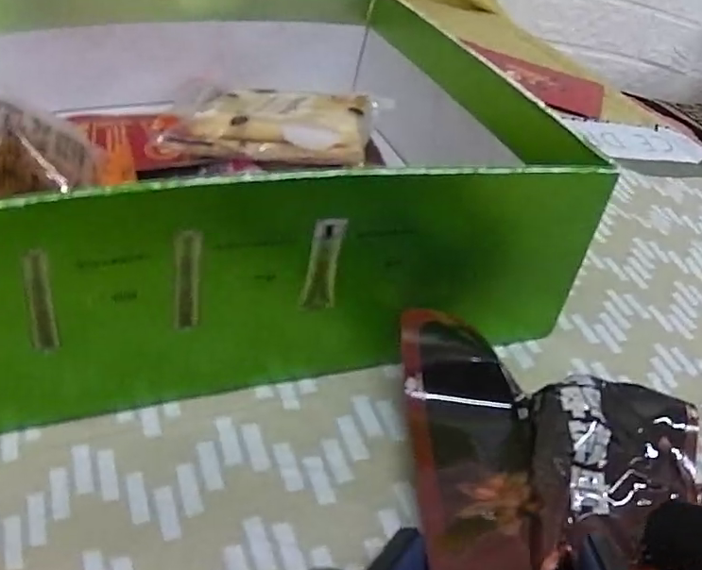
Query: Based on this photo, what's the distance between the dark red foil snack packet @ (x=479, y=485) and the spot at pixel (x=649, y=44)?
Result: 0.854 meters.
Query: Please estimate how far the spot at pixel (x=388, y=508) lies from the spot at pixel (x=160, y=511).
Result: 0.059 meters.
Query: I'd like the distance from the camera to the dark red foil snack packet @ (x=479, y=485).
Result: 0.163 meters.
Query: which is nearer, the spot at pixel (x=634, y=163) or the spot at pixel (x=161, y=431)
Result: The spot at pixel (x=161, y=431).
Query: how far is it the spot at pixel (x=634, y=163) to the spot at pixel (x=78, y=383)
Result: 0.350 meters.
